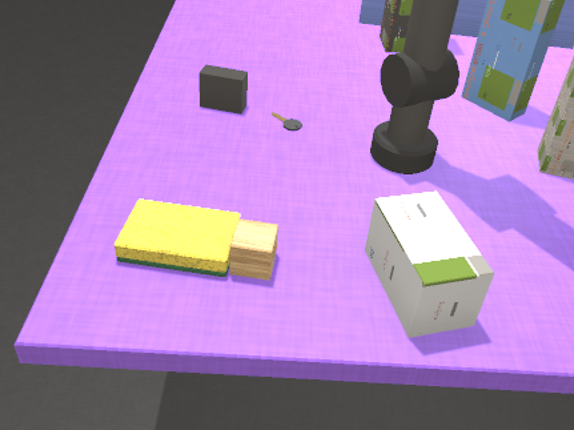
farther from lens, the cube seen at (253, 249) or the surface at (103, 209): the surface at (103, 209)
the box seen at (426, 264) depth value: 527 mm
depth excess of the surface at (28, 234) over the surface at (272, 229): 1099 mm
